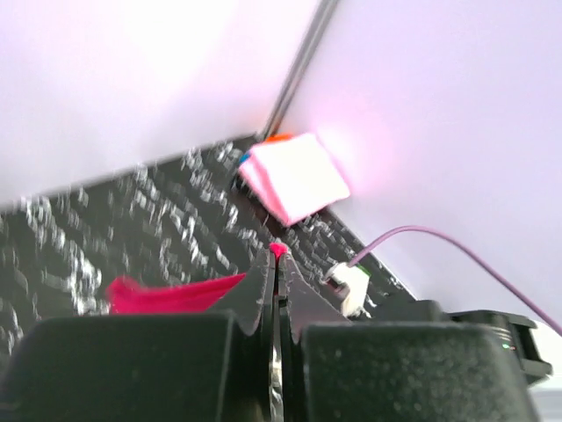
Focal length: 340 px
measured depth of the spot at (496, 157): 26.4 in
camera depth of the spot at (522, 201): 26.4 in
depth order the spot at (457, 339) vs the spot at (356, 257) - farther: The spot at (356, 257)
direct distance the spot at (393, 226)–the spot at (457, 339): 35.4 in
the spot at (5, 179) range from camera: 22.4 in
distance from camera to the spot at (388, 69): 29.4 in
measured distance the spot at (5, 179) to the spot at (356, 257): 27.5 in
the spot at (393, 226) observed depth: 35.0 in
